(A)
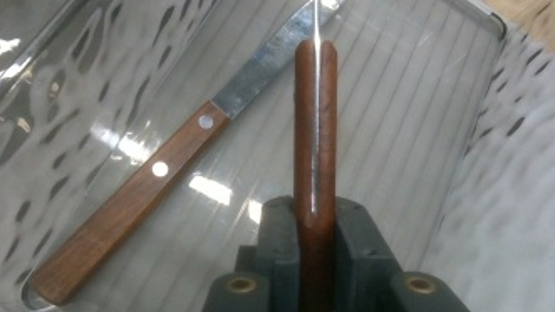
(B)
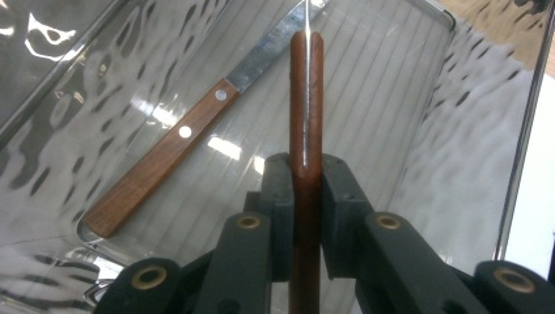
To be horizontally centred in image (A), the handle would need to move right.
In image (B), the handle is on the left.
